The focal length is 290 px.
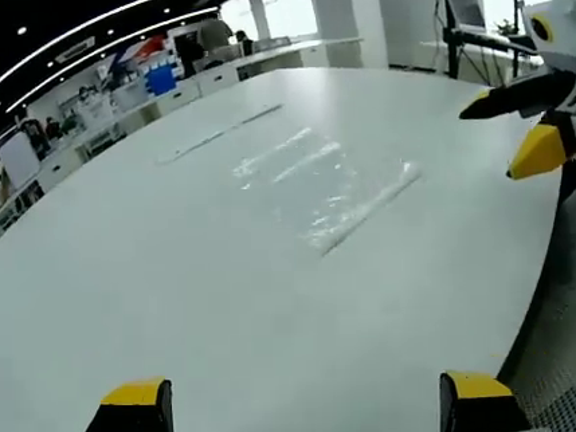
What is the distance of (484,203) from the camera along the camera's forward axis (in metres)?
0.24

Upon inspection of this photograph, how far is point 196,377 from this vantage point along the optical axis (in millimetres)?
168

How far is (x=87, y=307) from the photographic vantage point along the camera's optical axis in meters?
0.25

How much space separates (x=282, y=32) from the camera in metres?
3.93

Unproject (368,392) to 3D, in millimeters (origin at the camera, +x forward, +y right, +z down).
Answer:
(136, 46, 101)

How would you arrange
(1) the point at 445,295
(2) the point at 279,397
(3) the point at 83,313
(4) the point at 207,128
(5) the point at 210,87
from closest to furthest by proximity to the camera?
1. (2) the point at 279,397
2. (1) the point at 445,295
3. (3) the point at 83,313
4. (4) the point at 207,128
5. (5) the point at 210,87

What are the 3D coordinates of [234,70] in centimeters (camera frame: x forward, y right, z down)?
(259.6, -55.3, -149.5)

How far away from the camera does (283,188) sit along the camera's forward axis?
33.3 cm

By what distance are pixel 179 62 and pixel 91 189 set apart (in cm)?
291.4

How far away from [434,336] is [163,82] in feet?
8.98

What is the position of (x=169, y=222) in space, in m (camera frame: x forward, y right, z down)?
(0.343, -0.151, 0.005)

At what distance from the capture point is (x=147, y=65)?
9.537 feet

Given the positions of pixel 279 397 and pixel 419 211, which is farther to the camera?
pixel 419 211

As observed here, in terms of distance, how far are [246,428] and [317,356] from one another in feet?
0.22

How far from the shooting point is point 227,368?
17.0 cm

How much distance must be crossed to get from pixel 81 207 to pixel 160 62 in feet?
10.74

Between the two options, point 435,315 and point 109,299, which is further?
point 109,299

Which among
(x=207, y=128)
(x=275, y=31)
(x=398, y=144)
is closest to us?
(x=398, y=144)

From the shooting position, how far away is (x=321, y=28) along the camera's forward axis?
3591 mm

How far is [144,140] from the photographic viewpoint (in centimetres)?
80.6

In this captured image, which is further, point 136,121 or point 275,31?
point 275,31

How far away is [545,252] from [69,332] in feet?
1.60

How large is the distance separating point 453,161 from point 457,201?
8.6 centimetres
